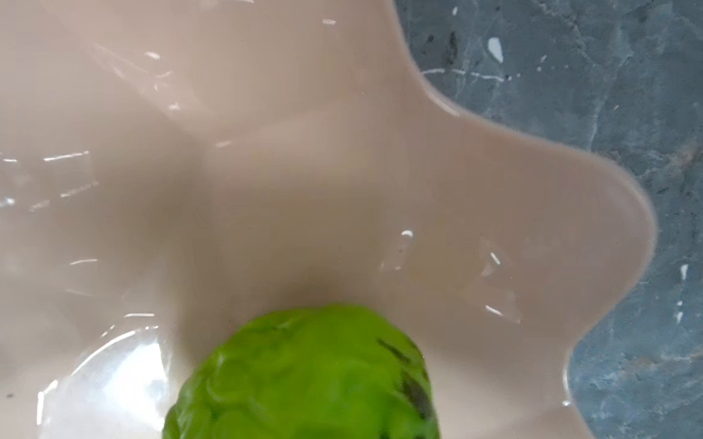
Note to self: check how much farther pixel (677, 424) is from the camera than pixel (100, 312). Answer in centimeters.
=> Pixel (677, 424) is 16 cm farther back.
Looking at this photo, what's the depth of pixel (57, 315)? Answer in centimeters.
=> It's 10 cm away.
Let me know the depth of pixel (39, 301). Answer in centimeters.
=> Around 10 cm.
